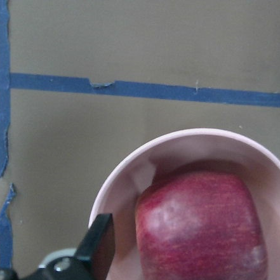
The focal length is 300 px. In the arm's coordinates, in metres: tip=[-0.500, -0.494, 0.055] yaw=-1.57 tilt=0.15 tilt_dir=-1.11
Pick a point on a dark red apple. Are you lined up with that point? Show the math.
Dark red apple: at (201, 235)
Spot straight below the gripper: (201, 223)
Error right in the image ≈ -0.002 m
Error up in the image ≈ -0.004 m
Image right, in the arm's axes = (cos(yaw), sin(yaw)) = (cos(-1.57), sin(-1.57)) = (0.001, -1.000)
Image up, in the arm's axes = (-sin(yaw), cos(yaw)) = (1.000, 0.001)
Move = error right × image right + error up × image up = -0.002 × (0.001, -1.000) + (-0.004) × (1.000, 0.001) = (-0.004, 0.002) m
New position = tip + move = (-0.500, -0.494) + (-0.004, 0.002) = (-0.504, -0.492) m
Distance to move = √((-0.004)² + 0.002²) = 0.004 m
Lined up (within 0.02 m)? 0.004 < 0.02, so yes
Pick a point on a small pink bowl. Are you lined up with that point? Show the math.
Small pink bowl: at (125, 171)
Spot straight below the gripper: (201, 223)
Error right in the image ≈ -0.041 m
Error up in the image ≈ 0.025 m
Image right, in the arm's axes = (cos(yaw), sin(yaw)) = (cos(-1.57), sin(-1.57)) = (0.001, -1.000)
Image up, in the arm's axes = (-sin(yaw), cos(yaw)) = (1.000, 0.001)
Move = error right × image right + error up × image up = -0.041 × (0.001, -1.000) + 0.025 × (1.000, 0.001) = (0.025, 0.041) m
New position = tip + move = (-0.500, -0.494) + (0.025, 0.041) = (-0.475, -0.453) m
Distance to move = √(0.025² + 0.041²) = 0.048 m
Lined up (within 0.02 m)? 0.048 ≥ 0.02, so no
